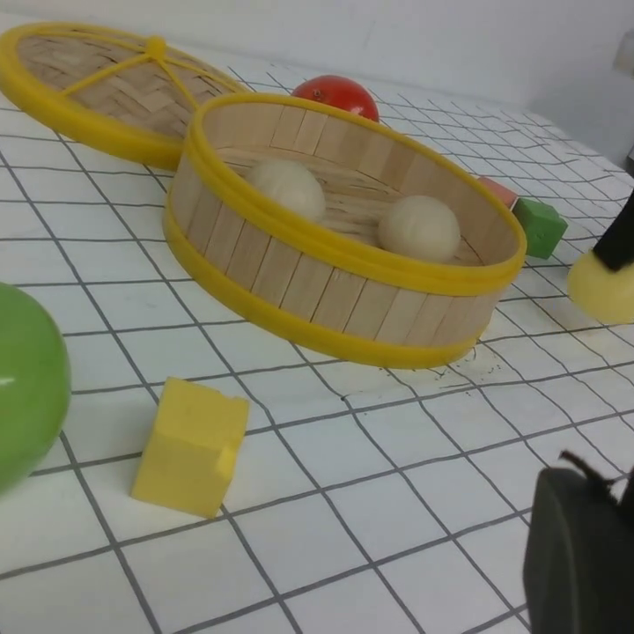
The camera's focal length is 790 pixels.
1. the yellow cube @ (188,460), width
roughly 0.033 metres
